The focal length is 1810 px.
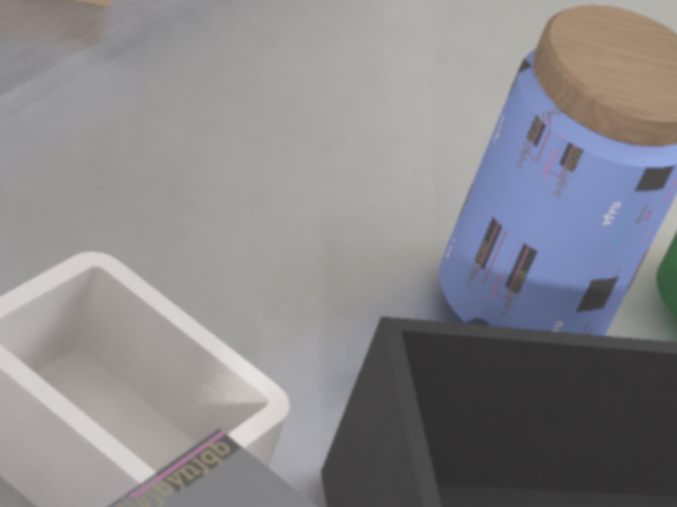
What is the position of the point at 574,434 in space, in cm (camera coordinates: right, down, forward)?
(8.0, 6.2, 61.0)

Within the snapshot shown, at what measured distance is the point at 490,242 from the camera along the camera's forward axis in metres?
0.656

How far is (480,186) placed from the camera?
660mm

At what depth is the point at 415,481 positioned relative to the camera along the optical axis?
51.9 cm

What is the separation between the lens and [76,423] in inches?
21.42

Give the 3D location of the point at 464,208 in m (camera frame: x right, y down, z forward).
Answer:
(0.047, -0.017, 0.676)

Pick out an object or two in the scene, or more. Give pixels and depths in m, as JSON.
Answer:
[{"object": "tray", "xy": [105, 375], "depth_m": 0.616}, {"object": "jar", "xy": [578, 173], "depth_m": 0.620}]

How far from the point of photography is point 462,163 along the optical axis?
0.763 metres

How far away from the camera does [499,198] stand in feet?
2.123

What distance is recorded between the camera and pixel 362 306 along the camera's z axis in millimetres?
680

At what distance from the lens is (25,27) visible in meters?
0.728
